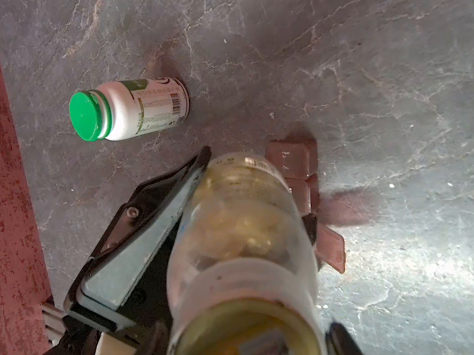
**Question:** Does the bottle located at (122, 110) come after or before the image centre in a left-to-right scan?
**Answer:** Before

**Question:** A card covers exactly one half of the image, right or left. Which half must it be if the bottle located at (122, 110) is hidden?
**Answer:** Left

